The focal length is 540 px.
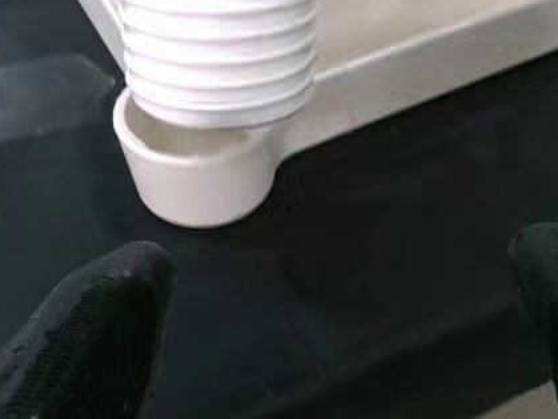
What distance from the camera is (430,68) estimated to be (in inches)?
9.56

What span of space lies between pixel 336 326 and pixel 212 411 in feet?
0.16

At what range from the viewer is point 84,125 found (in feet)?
0.83

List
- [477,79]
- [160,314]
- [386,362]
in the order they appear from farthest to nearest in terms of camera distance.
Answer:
[477,79] → [386,362] → [160,314]

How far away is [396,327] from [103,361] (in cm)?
13.5

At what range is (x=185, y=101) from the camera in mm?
152

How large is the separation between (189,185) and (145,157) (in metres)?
0.02

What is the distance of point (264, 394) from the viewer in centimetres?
17.6

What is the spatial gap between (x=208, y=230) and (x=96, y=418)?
14.5 centimetres

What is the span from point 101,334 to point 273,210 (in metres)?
0.15

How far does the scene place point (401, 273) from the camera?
20.2 centimetres

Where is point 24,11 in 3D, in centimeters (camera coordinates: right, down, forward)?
(-14.9, -11.6, 31.8)

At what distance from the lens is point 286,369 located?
0.18 m

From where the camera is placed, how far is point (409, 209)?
221 millimetres

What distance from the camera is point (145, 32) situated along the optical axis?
14.2cm

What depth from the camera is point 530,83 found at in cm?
27.1

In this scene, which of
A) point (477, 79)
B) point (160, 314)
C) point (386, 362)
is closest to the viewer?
point (160, 314)

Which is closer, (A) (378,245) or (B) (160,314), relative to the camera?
(B) (160,314)

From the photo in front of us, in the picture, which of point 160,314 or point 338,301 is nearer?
point 160,314

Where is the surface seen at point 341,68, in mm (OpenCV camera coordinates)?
(25, -57, 216)

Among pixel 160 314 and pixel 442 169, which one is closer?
pixel 160 314

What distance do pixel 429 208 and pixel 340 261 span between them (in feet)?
0.16

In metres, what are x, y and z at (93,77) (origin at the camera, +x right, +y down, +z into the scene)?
(-0.095, -0.067, 0.277)
